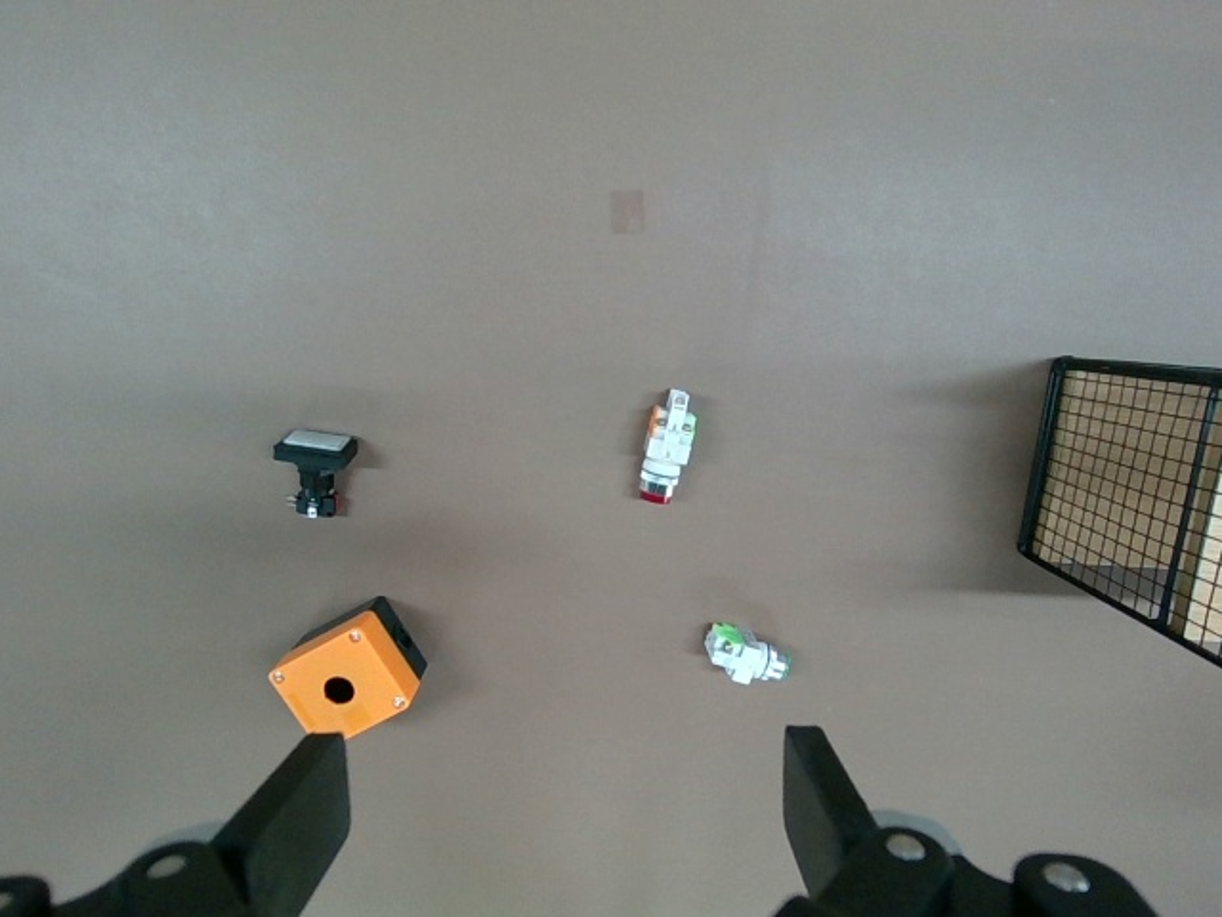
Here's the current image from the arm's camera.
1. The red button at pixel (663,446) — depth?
That's 52.6 centimeters.
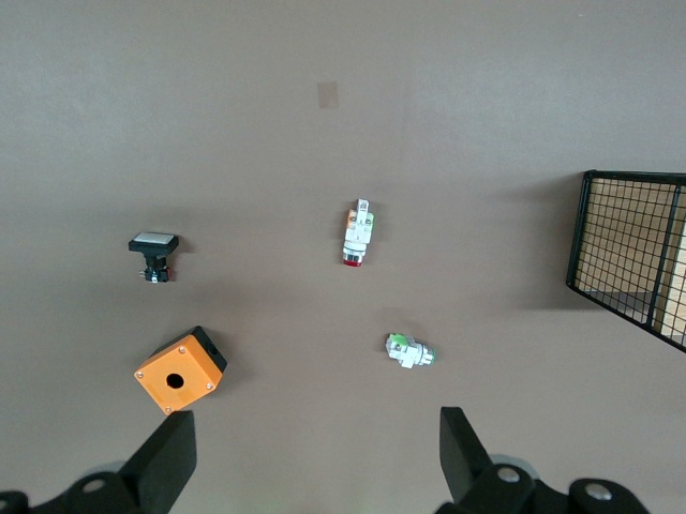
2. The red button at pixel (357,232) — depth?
That's 50.3 centimeters.
